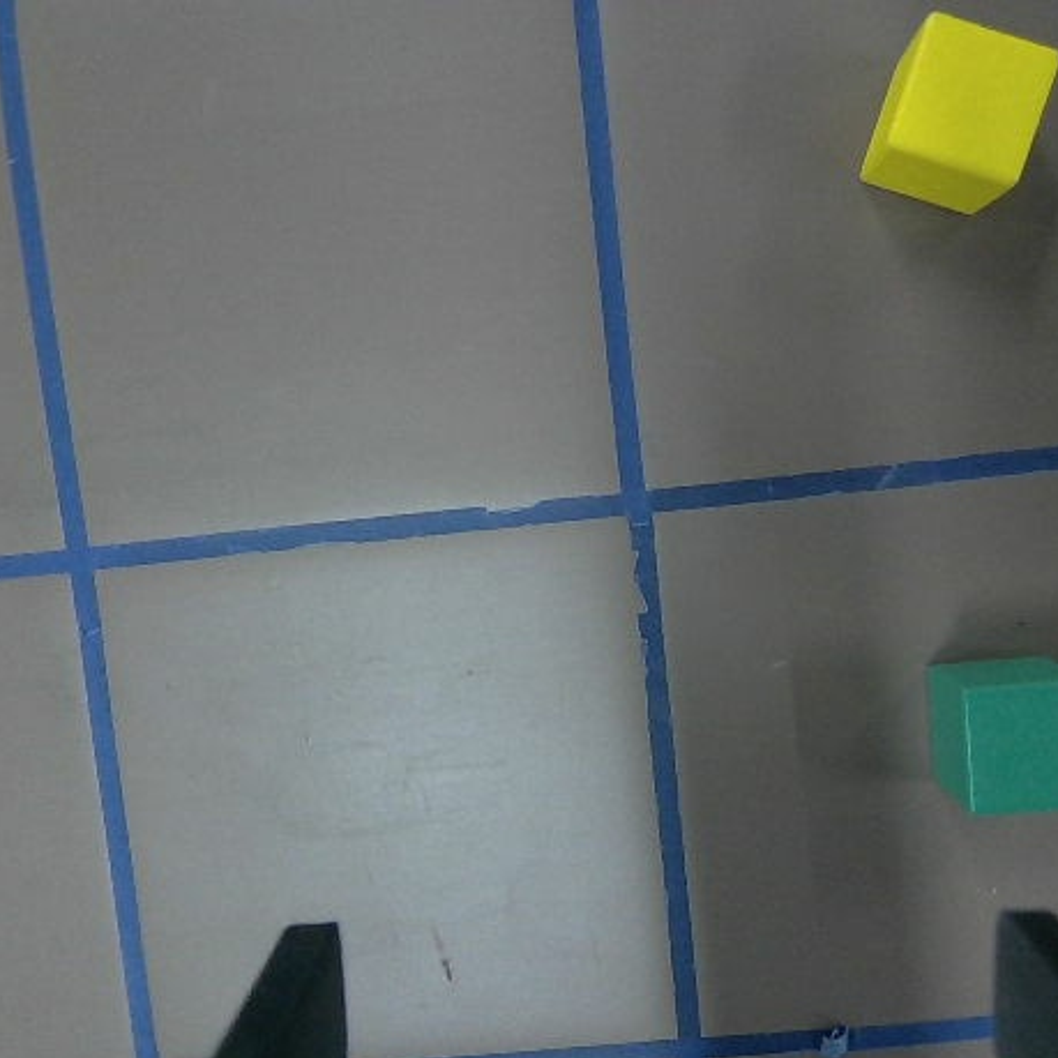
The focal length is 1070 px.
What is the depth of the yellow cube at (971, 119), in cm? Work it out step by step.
Real span ≈ 5.5 cm
Endpoints: (888, 92), (1034, 140)
Span in pixels = √((1034 - 888)² + (140 - 92)²) = 154 px
Distance from the camera = focal length · real span / span in pixels = 1070 · 5.5 / 154 = 38.2 cm
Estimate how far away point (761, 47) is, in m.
0.43
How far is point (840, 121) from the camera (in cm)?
43.2
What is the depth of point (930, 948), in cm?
46.0
